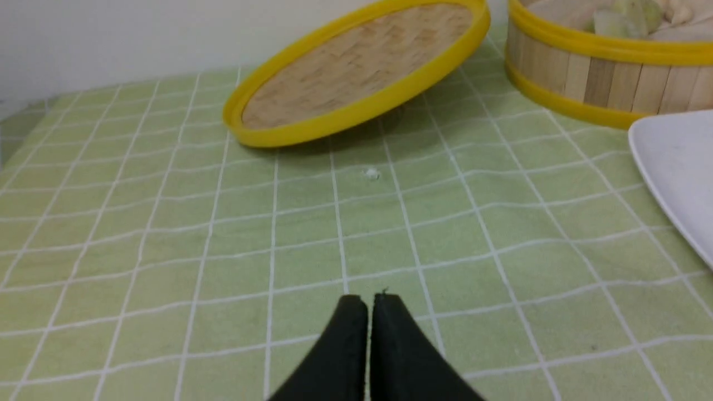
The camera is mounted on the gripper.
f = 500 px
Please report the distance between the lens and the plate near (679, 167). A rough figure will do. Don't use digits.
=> three hundred forty-five millimetres
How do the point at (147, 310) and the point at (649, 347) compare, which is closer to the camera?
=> the point at (649, 347)
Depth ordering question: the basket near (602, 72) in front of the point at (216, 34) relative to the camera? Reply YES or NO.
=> YES
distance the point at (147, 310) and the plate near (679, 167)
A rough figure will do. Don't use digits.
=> three hundred sixty-six millimetres
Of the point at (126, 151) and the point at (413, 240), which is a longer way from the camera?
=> the point at (126, 151)
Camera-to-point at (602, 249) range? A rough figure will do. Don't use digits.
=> three hundred eleven millimetres
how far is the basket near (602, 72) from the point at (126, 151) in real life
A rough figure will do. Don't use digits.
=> four hundred twenty-one millimetres
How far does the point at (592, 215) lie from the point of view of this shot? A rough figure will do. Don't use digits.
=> three hundred thirty-three millimetres
